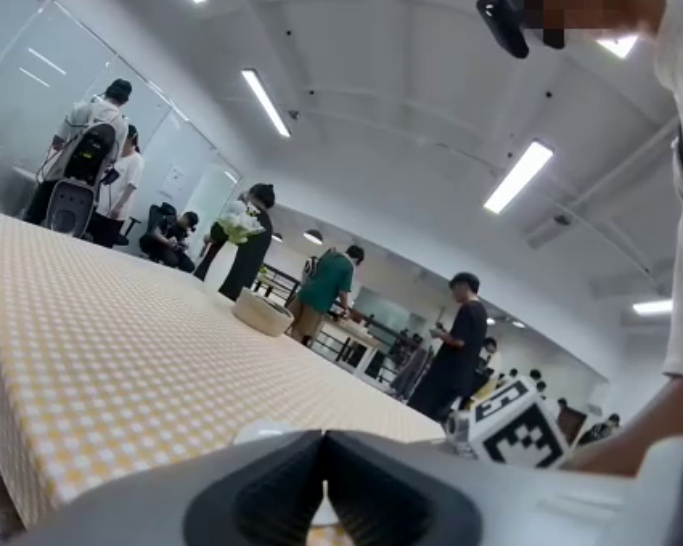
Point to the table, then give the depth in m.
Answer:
(119,358), 0.219 m

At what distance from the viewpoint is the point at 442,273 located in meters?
3.86

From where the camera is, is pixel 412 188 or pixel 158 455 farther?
pixel 412 188

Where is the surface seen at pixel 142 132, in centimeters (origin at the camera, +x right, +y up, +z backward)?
(-254.6, 197.8, -243.3)

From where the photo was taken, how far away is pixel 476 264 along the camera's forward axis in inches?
149.00

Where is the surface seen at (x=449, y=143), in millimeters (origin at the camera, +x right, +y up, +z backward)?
(1566, 1895, -3281)

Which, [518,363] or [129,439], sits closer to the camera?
[129,439]

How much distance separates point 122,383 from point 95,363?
1.70 inches

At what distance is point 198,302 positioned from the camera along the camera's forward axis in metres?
0.64

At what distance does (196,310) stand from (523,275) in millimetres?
4550

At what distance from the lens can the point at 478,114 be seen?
2.60 meters

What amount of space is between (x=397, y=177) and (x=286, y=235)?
3011 millimetres

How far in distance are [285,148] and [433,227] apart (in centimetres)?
336.4

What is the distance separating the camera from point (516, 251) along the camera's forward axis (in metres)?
3.68

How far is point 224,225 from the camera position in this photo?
2.663ft

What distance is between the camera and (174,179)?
3209 mm

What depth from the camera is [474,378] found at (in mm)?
2306

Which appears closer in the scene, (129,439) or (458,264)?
(129,439)
